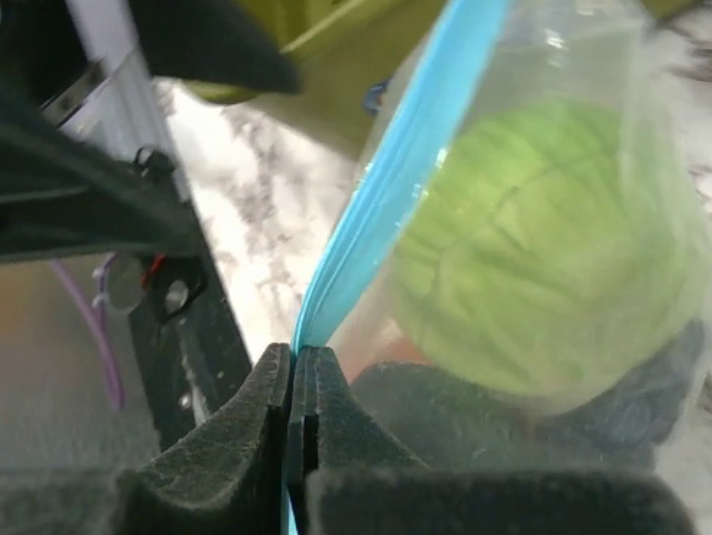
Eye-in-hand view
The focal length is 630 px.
- Compared with the light blue zipper strip at <392, 172>, is point <241, 167> closer to the camera? Write 1 for yes and 0 for no.
- 0
- What's the distance to point <94, 391> from the camera position (centimetres)?
- Around 63.4 centimetres.
- What's the distance to point <542, 386> from the camera position (centimetres)?
- Depth: 19.0 centimetres.
- If you measured straight from point <517, 227> to the light blue zipper strip at <392, 172> with a ruler, what would you get (centimetres)?
- Looks like 5.5 centimetres.
- How far is point <708, 38> from where the picture was taken (centimetres)?
- I'd estimate 36.2 centimetres.
- am i right that point <136, 440> is further from camera than point <325, 311>
Write 1 for yes and 0 for no.
- 1
- camera to point <517, 227> distance pls
[centimetres]
- Depth: 17.6 centimetres.
